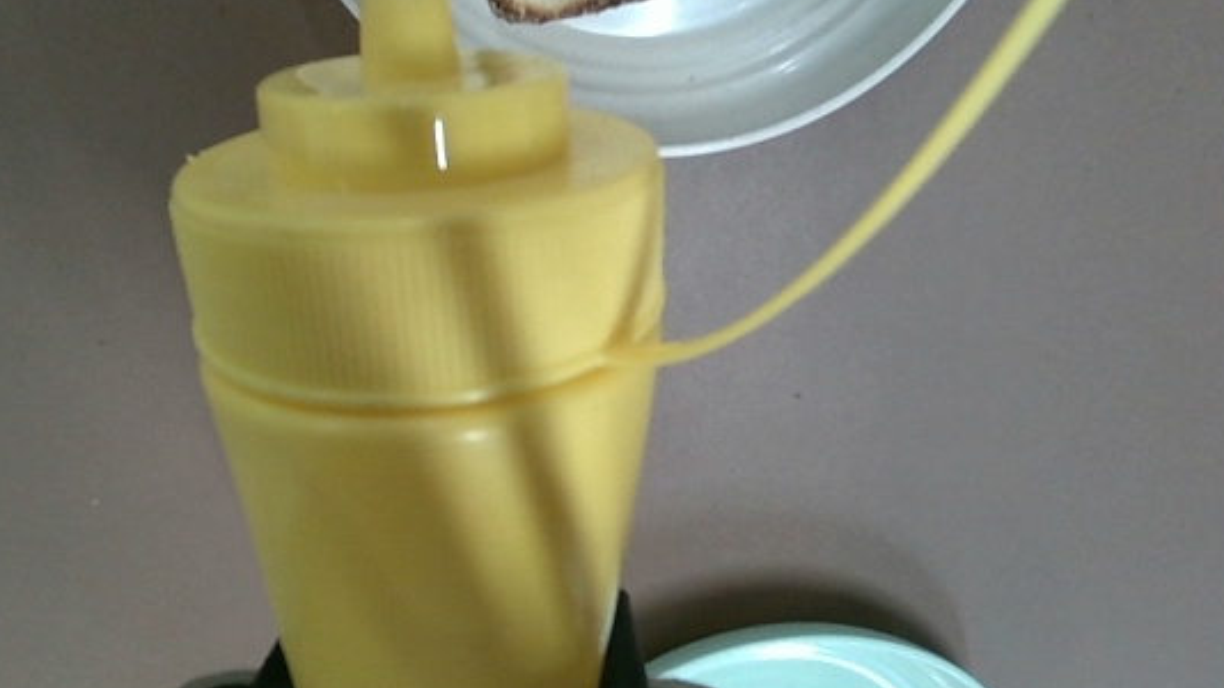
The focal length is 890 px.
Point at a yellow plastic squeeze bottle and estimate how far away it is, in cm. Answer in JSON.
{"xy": [420, 260], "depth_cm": 8.8}
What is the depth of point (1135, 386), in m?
0.305
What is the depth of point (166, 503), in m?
0.283
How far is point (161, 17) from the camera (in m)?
0.234
